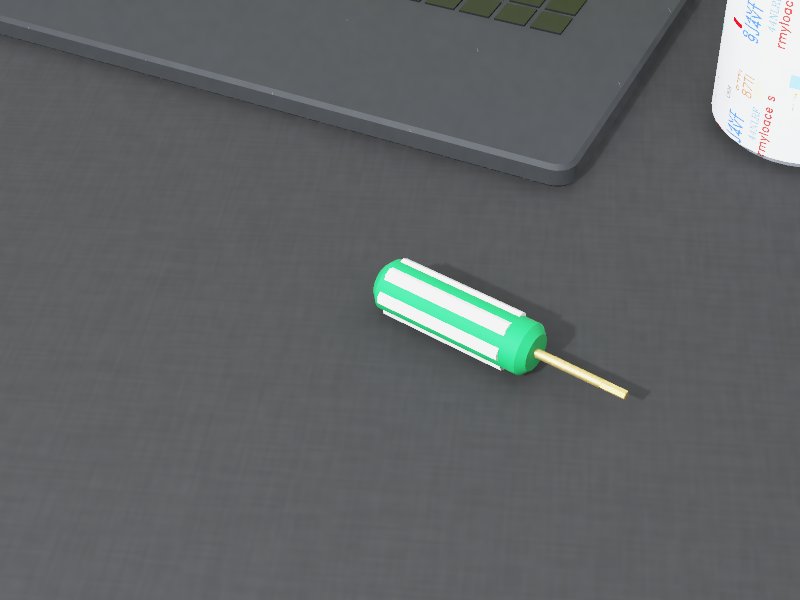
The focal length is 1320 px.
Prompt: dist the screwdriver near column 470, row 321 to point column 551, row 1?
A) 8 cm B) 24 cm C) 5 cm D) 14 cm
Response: B) 24 cm

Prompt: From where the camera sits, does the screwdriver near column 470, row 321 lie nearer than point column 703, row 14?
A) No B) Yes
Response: B) Yes

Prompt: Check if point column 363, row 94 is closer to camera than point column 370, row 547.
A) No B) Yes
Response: A) No

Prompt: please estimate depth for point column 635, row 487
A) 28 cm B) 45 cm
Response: B) 45 cm

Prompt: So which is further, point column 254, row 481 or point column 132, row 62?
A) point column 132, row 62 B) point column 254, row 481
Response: A) point column 132, row 62

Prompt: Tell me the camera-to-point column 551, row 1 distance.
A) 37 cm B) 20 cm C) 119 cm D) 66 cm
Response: D) 66 cm

